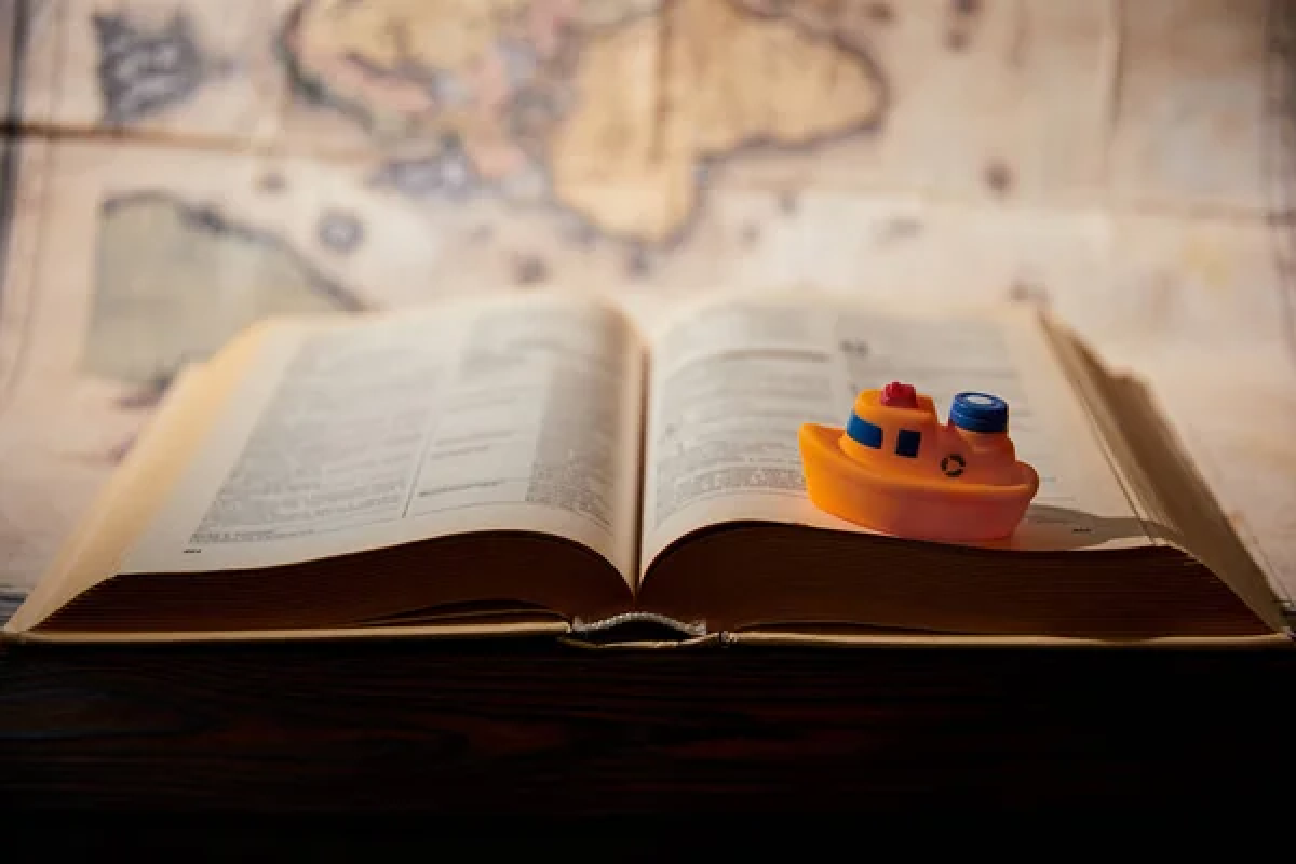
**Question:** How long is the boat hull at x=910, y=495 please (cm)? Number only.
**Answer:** 6

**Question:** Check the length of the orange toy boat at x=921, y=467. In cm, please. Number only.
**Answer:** 7

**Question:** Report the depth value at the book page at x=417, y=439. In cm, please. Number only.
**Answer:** 76

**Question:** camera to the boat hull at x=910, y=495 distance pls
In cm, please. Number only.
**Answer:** 68

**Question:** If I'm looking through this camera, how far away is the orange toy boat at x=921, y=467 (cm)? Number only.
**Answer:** 68

